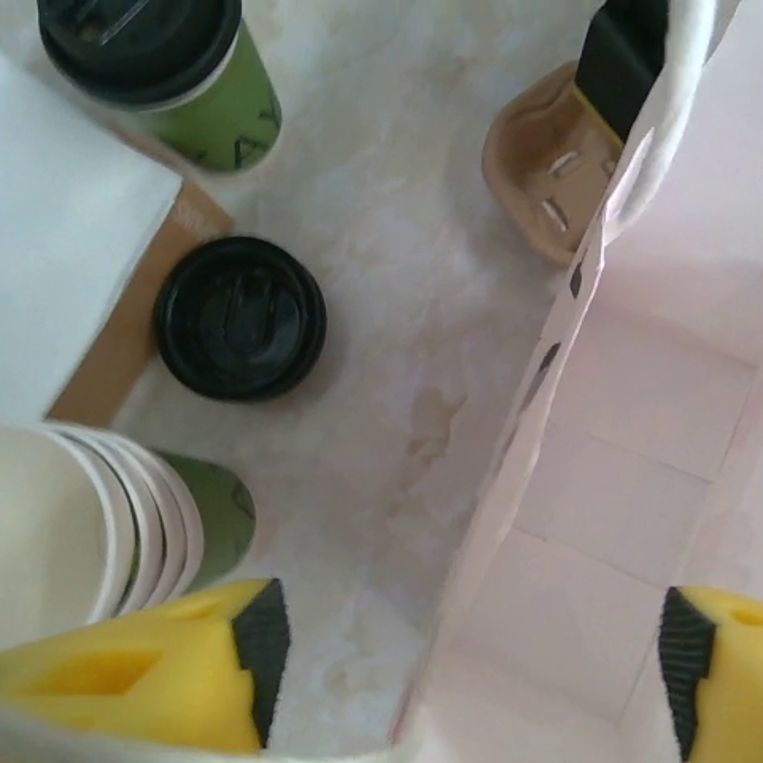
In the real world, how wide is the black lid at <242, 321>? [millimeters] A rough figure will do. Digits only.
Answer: 89
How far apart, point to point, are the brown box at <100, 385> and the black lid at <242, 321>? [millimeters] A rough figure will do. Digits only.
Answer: 82
